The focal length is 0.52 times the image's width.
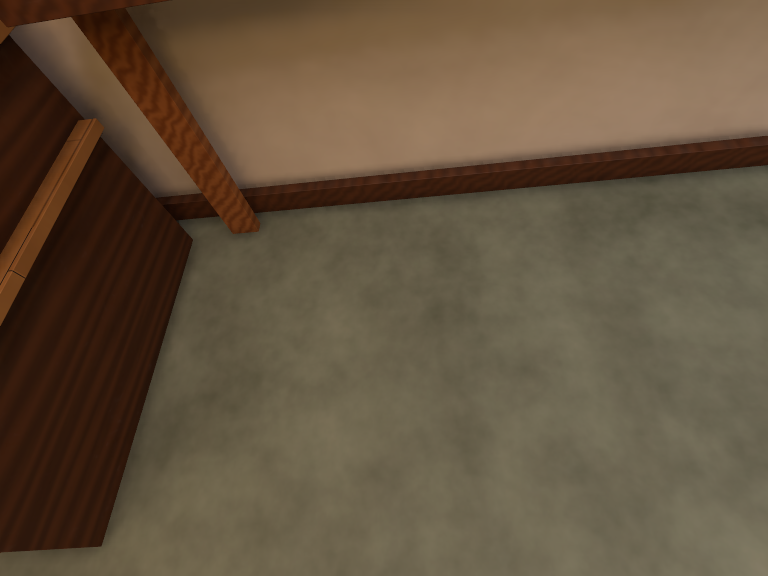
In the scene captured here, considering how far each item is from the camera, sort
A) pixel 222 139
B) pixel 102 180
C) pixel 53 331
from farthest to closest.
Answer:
pixel 222 139, pixel 102 180, pixel 53 331

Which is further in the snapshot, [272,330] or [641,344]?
[272,330]

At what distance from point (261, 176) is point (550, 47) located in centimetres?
96.1

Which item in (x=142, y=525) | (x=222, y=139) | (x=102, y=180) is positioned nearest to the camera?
(x=142, y=525)

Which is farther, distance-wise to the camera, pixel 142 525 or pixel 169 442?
pixel 169 442

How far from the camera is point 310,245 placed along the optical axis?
1.404m

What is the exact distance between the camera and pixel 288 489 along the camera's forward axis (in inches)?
40.23

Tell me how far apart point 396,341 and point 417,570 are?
0.547 meters

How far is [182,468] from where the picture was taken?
1.085 meters

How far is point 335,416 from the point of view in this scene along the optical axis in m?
1.097

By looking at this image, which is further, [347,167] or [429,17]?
[347,167]

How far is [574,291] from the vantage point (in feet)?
3.874

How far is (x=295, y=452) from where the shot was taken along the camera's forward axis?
41.91 inches

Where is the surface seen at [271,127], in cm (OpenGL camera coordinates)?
(-34.4, 49.1, -124.9)

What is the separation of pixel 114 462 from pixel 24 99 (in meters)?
0.893

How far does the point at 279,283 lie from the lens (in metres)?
1.342

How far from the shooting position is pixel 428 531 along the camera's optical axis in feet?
3.067

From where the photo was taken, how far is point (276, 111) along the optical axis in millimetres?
1201

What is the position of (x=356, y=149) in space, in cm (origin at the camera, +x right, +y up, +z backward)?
(-8.9, 44.8, -132.0)

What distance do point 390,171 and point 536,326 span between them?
69.9 cm

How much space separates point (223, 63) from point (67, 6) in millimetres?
422

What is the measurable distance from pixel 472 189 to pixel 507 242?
0.239 meters

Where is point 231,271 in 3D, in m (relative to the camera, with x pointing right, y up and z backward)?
(-0.521, 0.056, -1.395)
